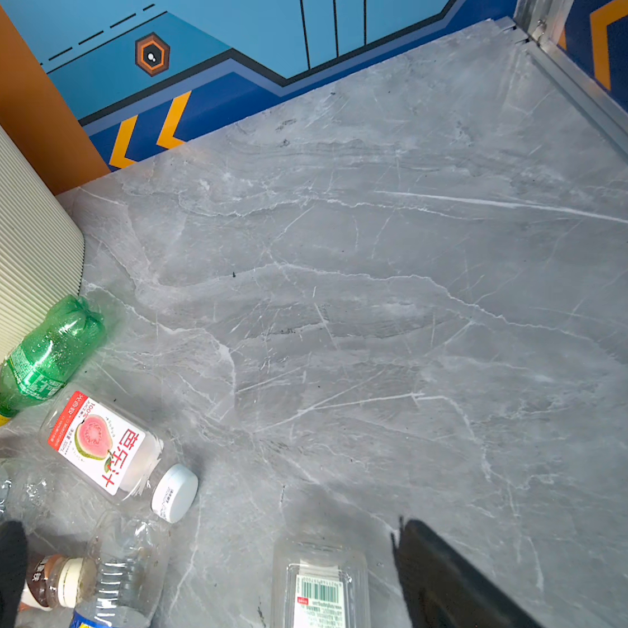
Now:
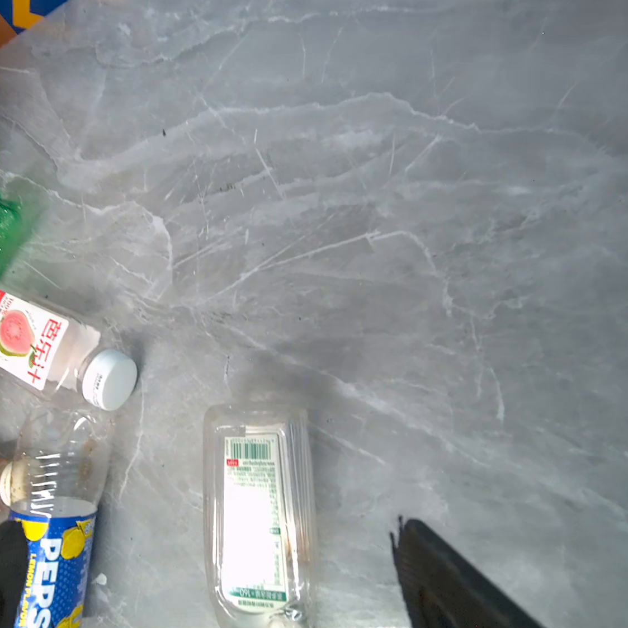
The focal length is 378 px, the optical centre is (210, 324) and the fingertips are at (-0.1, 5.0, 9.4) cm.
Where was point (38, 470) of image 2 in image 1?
[105, 576]
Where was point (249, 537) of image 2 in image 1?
out of view
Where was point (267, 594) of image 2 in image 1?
out of view
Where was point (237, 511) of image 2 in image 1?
out of view
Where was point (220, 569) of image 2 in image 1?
out of view
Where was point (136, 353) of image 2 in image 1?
[196, 467]
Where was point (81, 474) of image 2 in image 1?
[143, 585]
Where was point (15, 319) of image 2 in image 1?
[95, 423]
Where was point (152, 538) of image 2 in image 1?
out of view
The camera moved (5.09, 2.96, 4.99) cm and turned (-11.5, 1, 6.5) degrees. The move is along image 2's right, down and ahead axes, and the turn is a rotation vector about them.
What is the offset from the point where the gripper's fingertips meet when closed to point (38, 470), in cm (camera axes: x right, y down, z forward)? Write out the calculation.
In image 1: (105, 576)
Lens distortion: small
With the camera's turn undone = (105, 576) rotated by (11.5, -1, -6.5) degrees = (132, 488)
Parallax in x = 132 - 38 = 94 px
Pixels from centre = 132 - 210 = -78 px
Depth = (focal length * move right - pixels from centre * move ahead) / parallax = (378 * 5.09 - (-78) * 4.99) / 94 = (1924.02 - (-389.22)) / 94 = 2313.24 / 94 = 24.6 cm
Right of the camera: about -11.2 cm
Down from the camera: about 8.9 cm
Offset = (right, down, depth) - fingertips = (-11.2, 8.9, 24.6) - (-0.1, 5.0, 9.4) = (-11.1, 3.9, 15.2) cm
Would closing now pinch that exact spot? no
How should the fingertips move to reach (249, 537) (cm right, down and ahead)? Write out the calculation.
In image 1: out of view, so can't triangulate
Depth by eye: about 18.2 cm
Right of the camera: about 1.9 cm
Down from the camera: about 9.6 cm
Offset = (right, down, depth) - fingertips = (1.9, 9.6, 18.2) - (-0.1, 5.0, 9.4) = (2.0, 4.6, 8.8) cm
Would closing now pinch that exact spot? no
